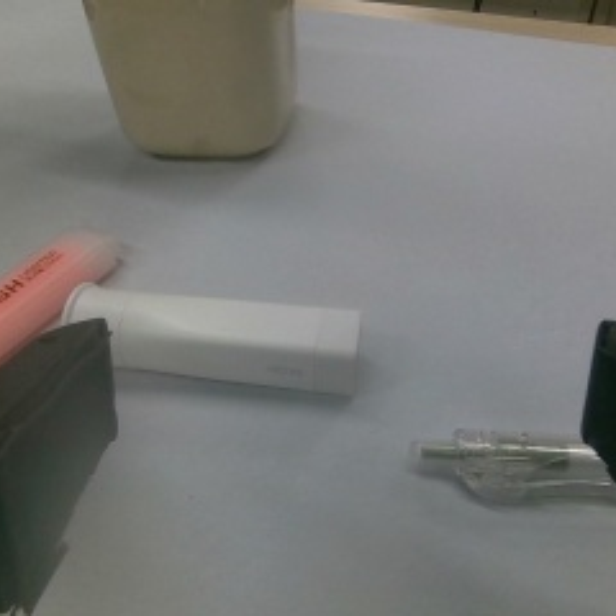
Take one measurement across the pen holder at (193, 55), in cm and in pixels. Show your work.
True size: about 8.2 cm
Edges: (106, 79), (293, 79)
Size in pixels = 293 - 106 = 187 px
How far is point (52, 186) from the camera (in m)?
0.268
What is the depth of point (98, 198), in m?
0.256
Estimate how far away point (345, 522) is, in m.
0.139
